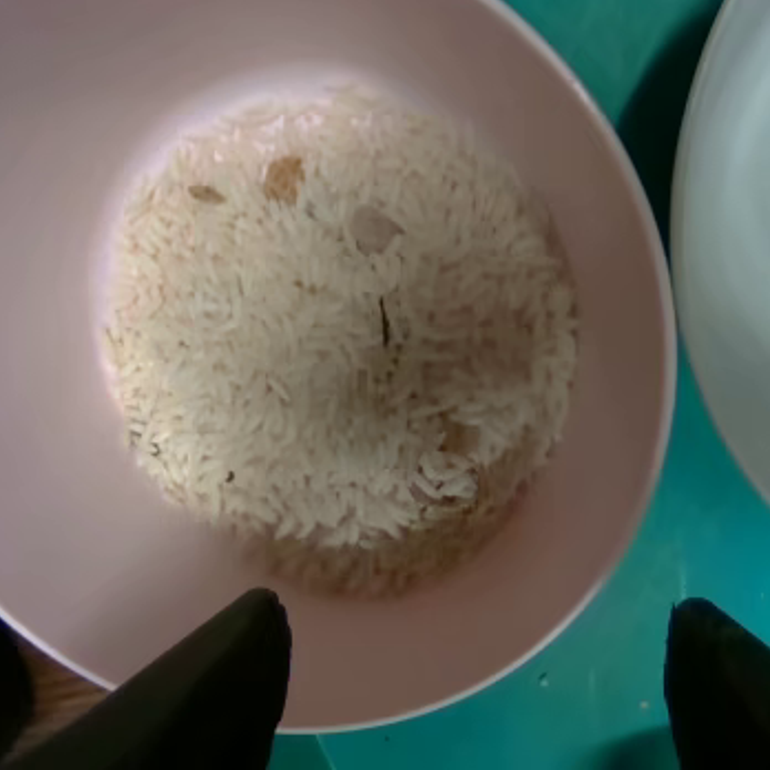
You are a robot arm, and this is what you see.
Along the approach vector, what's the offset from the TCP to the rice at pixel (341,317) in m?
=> 0.050
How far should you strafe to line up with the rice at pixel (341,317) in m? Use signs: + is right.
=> -0.024
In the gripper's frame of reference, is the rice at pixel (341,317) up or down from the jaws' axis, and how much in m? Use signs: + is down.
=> -0.024
